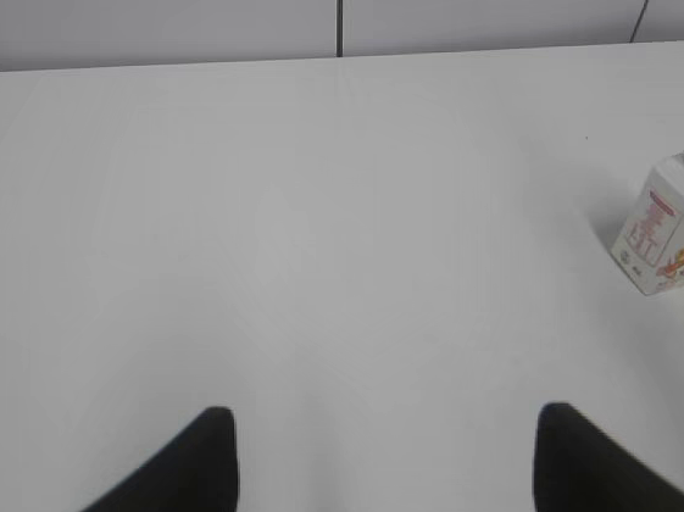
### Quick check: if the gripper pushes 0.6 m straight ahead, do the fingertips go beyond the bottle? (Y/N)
Y.

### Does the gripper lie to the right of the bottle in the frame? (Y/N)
N.

